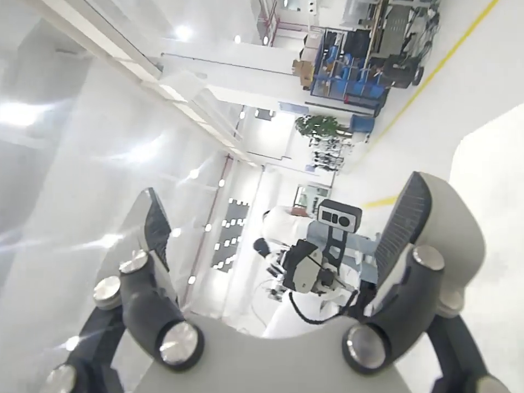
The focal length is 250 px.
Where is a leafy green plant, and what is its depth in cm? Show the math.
Position in the image: (318, 125)
Edges: (295, 125), (340, 126)
Apparent span = sqrt((340 - 295)**2 + (126 - 125)**2) = 45 px
Physical span ~ 114.2 cm
Distance from the camera = focal length * physical span / apparent span = 250 * 114.2 / 45 = 634.4 cm
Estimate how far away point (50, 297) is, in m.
4.040
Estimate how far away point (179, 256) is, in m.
6.777
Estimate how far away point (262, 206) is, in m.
7.824
